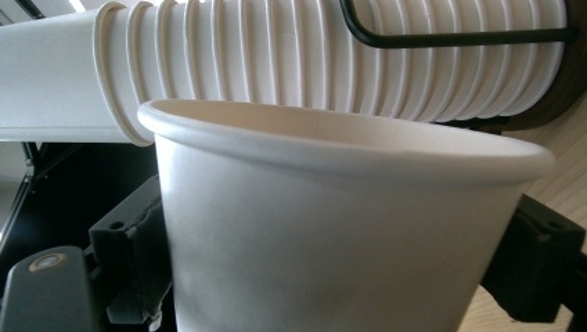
Q1. Answer this for the image: point (551,230) closer to the camera than point (461,43)? Return a boolean.
A1. True

Q2. Answer this for the image: point (143,267) closer to the camera than point (79,112)? Return a boolean.
A2. True

Q3. Answer this for the image: point (74,259) closer to the camera than point (497,14)? Return a boolean.
A3. True

Q4. What depth would a depth sensor at the camera report for point (456,300)? (Unit: centimetres) Digits only.
A4. 6.2

Q5. What is the Euclidean distance between point (79,112) and point (456,300)? (Unit: centimetres) Digits only.
A5. 18.8

